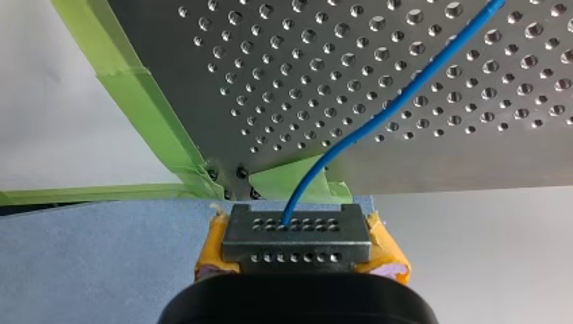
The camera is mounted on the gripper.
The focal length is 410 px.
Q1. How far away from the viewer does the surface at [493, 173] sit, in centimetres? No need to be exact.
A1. 31 cm

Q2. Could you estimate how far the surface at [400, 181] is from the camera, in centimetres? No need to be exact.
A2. 34 cm

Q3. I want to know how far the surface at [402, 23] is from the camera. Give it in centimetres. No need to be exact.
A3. 23 cm

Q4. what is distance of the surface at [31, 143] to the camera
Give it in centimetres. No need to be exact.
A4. 39 cm

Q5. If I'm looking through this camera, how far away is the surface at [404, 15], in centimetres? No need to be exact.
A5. 23 cm

